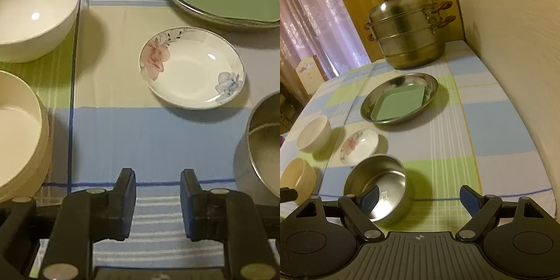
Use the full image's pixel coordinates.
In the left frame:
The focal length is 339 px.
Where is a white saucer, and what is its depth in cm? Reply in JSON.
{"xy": [192, 68], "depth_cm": 34.8}
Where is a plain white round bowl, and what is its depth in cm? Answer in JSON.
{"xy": [18, 12], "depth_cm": 34.1}
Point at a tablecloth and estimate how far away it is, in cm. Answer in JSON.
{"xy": [123, 124], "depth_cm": 30.4}
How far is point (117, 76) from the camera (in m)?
0.336
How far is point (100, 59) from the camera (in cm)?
34.8
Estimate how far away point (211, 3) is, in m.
0.415
